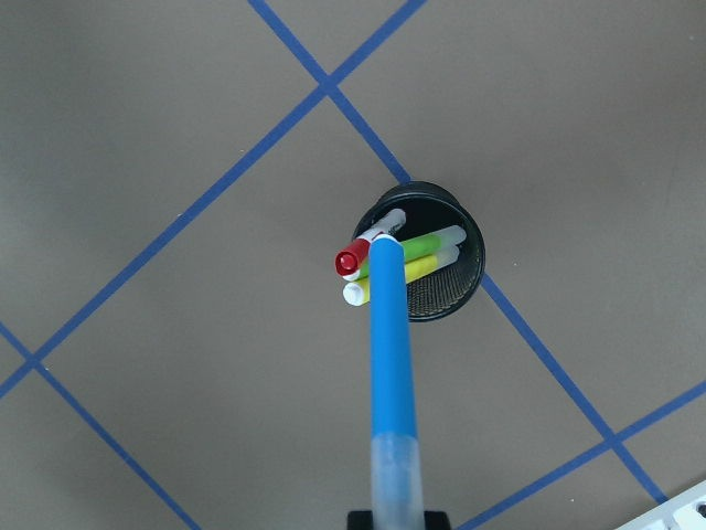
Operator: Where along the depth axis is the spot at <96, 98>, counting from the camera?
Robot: Approx. 17.1 inches.
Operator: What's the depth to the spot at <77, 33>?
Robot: Approx. 16.6 inches.
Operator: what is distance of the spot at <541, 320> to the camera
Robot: Approx. 17.3 inches.
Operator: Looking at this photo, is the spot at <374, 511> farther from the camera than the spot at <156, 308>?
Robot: No.
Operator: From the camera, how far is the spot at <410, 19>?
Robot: Approx. 15.4 inches.
